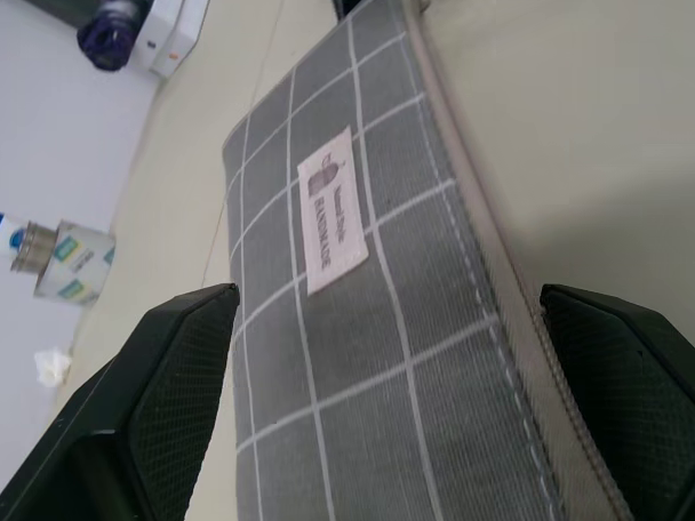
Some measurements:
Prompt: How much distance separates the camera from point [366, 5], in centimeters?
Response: about 18.3 centimeters

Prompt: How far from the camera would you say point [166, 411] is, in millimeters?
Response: about 66 millimeters

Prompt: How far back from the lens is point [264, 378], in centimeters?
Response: about 14.7 centimeters

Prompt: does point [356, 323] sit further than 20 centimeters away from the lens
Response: nope

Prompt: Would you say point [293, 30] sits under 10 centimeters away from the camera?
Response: nope

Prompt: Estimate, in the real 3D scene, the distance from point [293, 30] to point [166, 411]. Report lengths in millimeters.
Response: about 291 millimeters

